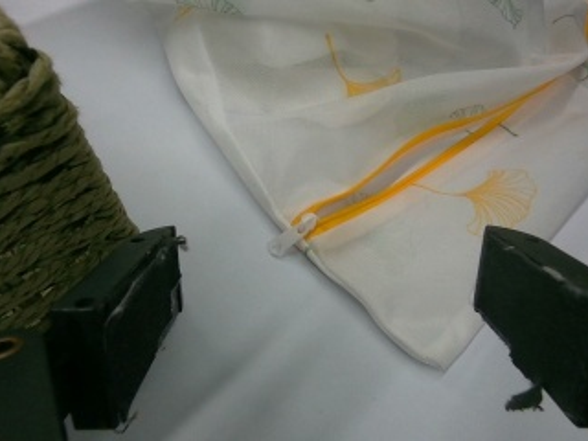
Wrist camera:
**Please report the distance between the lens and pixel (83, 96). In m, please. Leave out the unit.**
0.255

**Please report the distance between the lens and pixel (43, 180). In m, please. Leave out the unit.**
0.093

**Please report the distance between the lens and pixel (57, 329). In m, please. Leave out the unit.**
0.065

